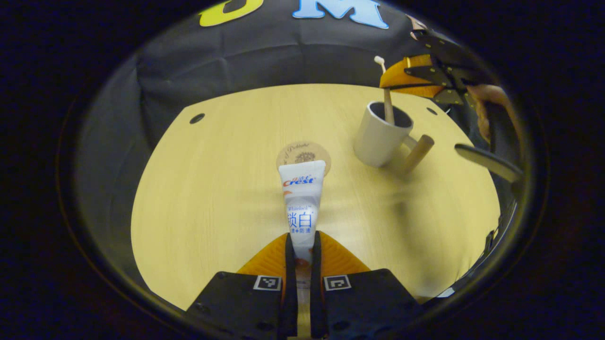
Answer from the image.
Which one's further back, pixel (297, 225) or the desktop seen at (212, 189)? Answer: the desktop seen at (212, 189)
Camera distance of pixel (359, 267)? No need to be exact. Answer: roughly 8 cm
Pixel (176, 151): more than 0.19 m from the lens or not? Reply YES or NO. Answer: YES
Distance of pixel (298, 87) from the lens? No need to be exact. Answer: roughly 48 cm
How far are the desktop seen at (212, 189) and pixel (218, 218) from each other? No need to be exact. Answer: roughly 7 cm
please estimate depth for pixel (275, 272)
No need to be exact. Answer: roughly 8 cm
